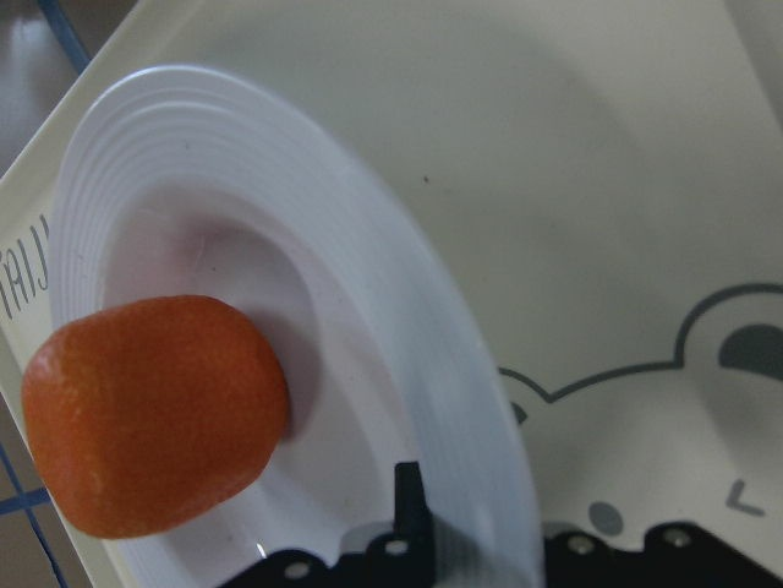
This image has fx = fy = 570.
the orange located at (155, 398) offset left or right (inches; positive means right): -2.9
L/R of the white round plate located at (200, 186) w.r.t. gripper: left
